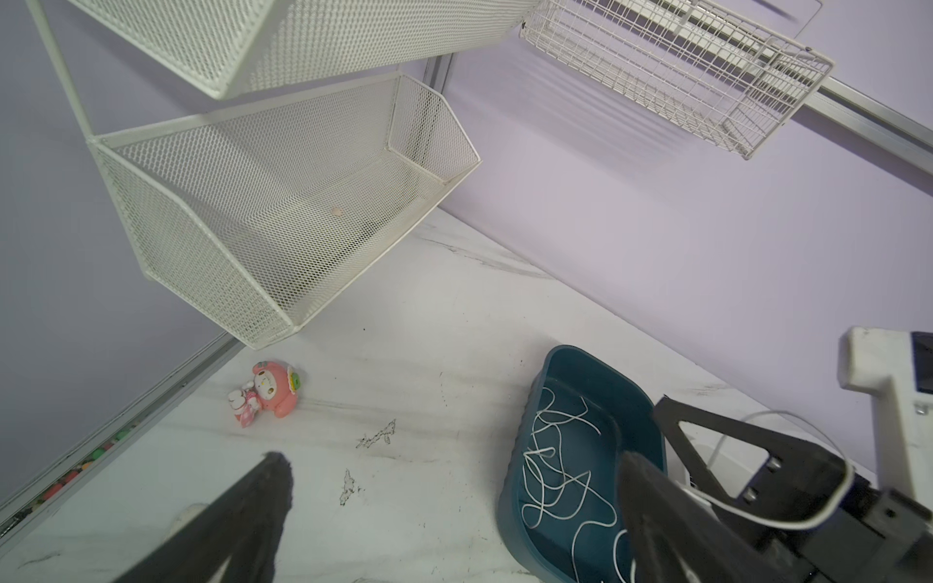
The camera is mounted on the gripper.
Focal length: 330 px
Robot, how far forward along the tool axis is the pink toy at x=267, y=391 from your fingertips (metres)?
0.175 m
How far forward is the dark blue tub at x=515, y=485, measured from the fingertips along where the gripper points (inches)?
5.1 in
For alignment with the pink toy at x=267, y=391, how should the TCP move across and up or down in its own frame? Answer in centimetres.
Left by 17.6 cm and down by 13.3 cm
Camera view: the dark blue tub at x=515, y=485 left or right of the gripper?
Right
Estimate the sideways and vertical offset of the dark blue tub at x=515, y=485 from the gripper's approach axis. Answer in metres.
Right by 0.054 m and down by 0.198 m
